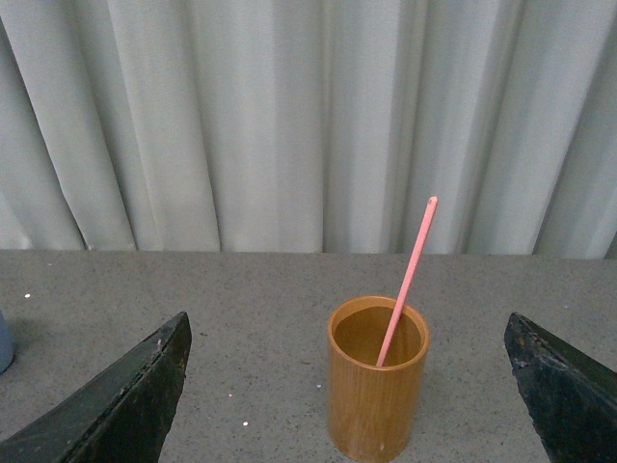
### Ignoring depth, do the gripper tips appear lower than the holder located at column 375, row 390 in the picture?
no

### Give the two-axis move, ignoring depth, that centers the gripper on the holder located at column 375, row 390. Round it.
right: 4 cm; down: 17 cm

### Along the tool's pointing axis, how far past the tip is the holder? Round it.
about 11 cm

